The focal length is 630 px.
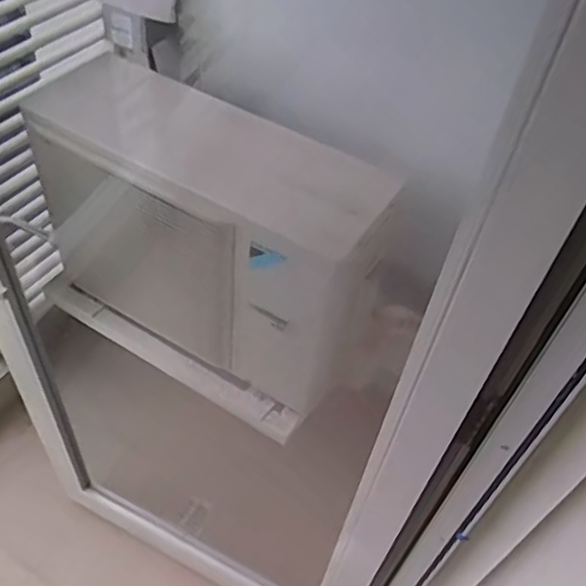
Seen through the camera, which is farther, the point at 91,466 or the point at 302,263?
the point at 91,466

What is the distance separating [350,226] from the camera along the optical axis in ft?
3.98

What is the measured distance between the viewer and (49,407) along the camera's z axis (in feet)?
4.39

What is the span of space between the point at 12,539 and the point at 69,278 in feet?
2.36

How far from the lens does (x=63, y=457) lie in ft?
4.94

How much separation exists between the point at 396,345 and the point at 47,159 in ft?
3.24

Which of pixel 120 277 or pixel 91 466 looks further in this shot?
pixel 91 466

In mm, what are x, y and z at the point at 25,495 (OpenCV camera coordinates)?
(-743, 562, 1737)

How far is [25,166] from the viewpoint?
1.56 meters

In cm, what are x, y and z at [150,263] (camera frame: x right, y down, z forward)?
(-33.7, -6.9, 148.8)

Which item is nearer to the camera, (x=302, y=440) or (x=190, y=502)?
(x=302, y=440)

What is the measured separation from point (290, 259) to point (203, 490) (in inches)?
38.33

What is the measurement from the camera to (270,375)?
1.52m

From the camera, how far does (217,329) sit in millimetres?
1514

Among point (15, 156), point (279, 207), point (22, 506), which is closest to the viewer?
point (279, 207)

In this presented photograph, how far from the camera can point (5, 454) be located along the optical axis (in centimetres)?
178.3

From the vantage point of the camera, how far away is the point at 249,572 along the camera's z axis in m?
1.52

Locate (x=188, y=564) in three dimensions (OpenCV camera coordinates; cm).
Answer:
(-26.4, 68.4, 158.4)

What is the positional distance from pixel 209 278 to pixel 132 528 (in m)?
0.73

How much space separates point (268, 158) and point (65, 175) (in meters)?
0.50

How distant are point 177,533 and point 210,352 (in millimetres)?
464

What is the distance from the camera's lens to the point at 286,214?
1195 millimetres

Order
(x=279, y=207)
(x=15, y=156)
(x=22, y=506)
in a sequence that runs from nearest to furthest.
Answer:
(x=279, y=207) → (x=15, y=156) → (x=22, y=506)
